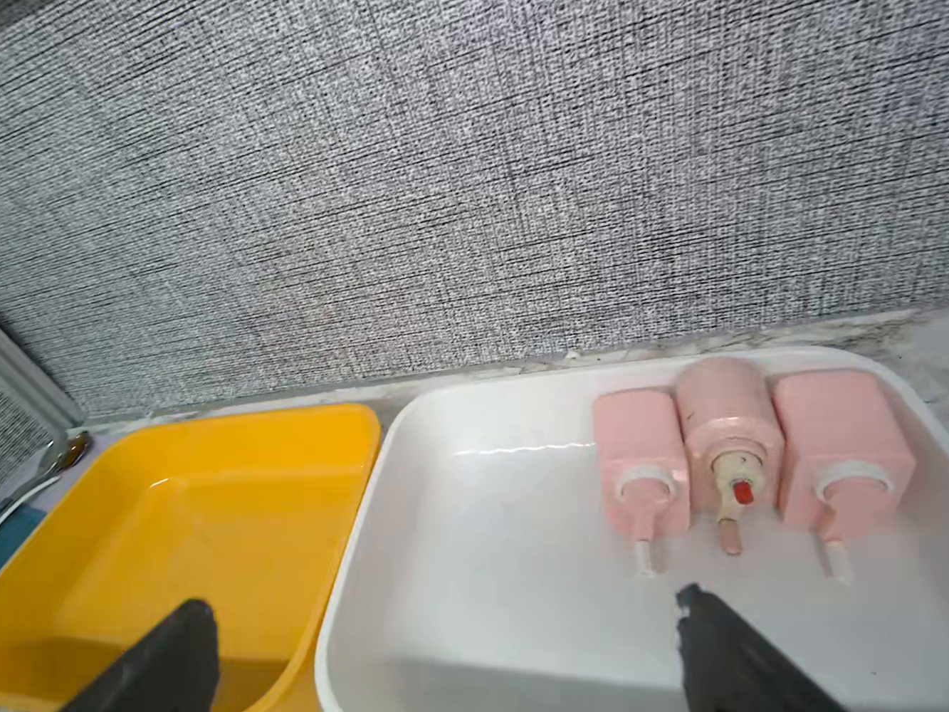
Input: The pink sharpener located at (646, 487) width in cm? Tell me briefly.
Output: Something like 5.2 cm.
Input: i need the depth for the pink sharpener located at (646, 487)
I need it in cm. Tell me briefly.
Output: Estimated at 29.9 cm.
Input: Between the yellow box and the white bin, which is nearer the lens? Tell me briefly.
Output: Should be the white bin.
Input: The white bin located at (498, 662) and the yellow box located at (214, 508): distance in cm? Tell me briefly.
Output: Roughly 35.1 cm in a straight line.
